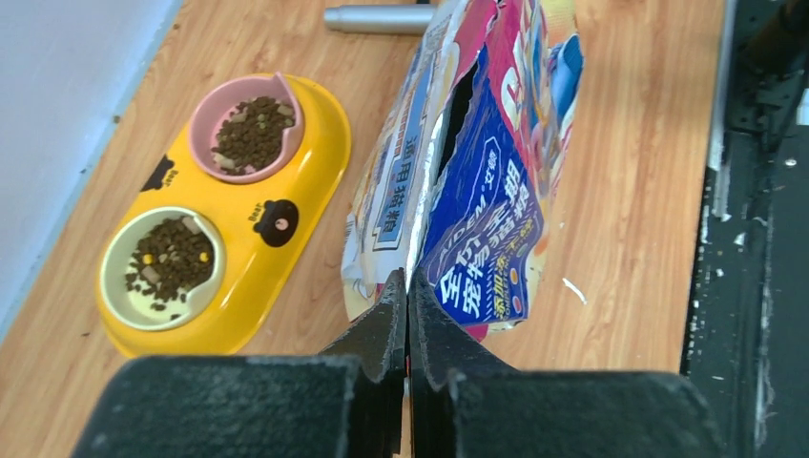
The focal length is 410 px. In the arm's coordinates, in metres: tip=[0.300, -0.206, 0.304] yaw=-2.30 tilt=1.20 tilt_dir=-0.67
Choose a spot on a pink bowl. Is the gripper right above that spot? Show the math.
Pink bowl: pixel (245, 88)
Where the gripper would land: (446, 333)
Offset right in the picture ≈ -0.228 m
Offset up in the picture ≈ 0.274 m
Picture right, in the arm's axes = (cos(yaw), sin(yaw)) = (cos(-2.30), sin(-2.30)) = (-0.666, -0.746)
Picture up, in the arm's axes = (-sin(yaw), cos(yaw)) = (0.746, -0.666)
Move = offset right · picture right + offset up · picture up = -0.228 · (-0.666, -0.746) + 0.274 · (0.746, -0.666) = (0.356, -0.012) m
Target = tip + move = (0.300, -0.206) + (0.356, -0.012) = (0.656, -0.218) m
Distance to move = √(0.356² + (-0.012)²) = 0.356 m
Lined up (within 0.02 m)? 0.356 ≥ 0.02, so no
